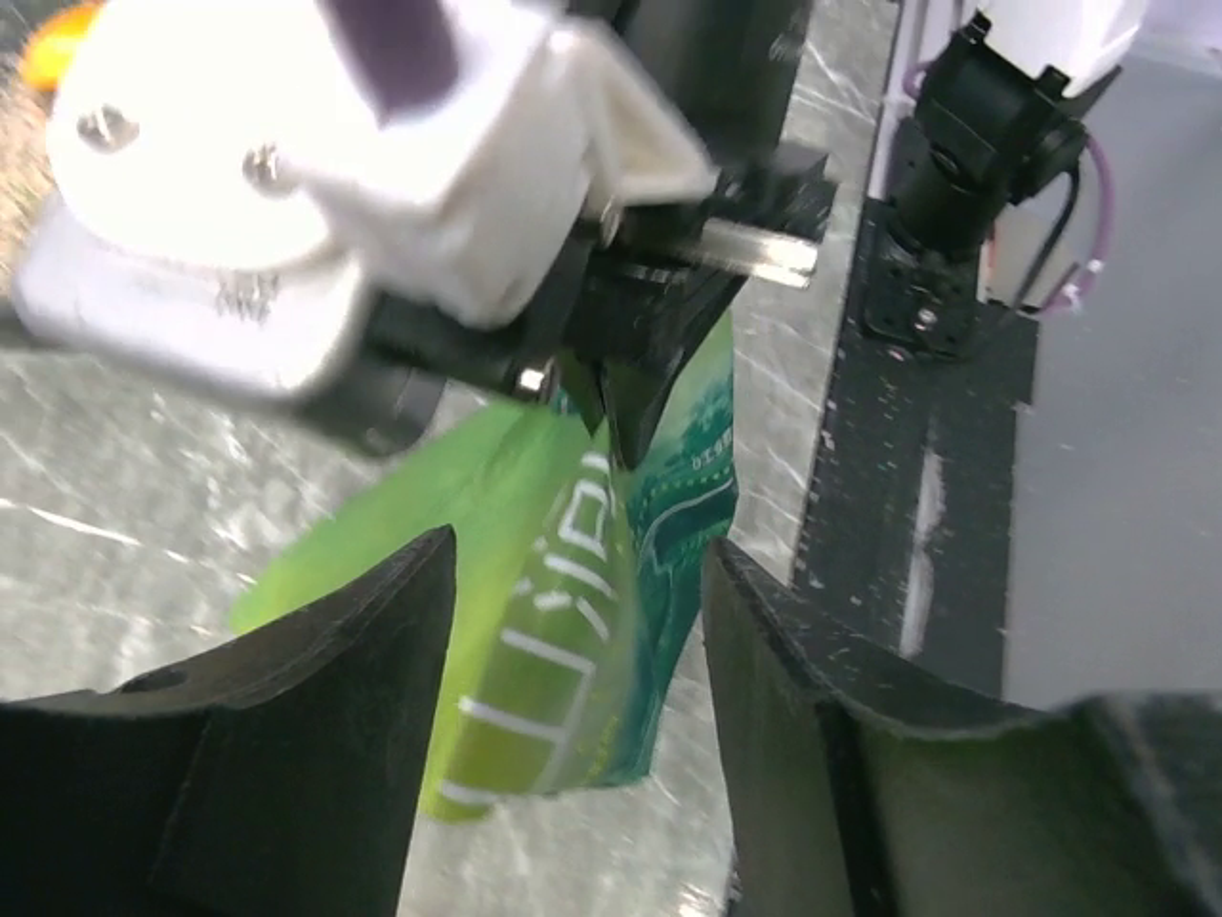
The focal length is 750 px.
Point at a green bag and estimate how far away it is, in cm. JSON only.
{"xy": [579, 549], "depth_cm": 19.1}
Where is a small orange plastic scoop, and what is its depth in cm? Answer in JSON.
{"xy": [52, 46], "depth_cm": 46.8}
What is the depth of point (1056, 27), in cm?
34.5
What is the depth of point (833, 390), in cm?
45.4
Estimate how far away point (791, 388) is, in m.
0.453
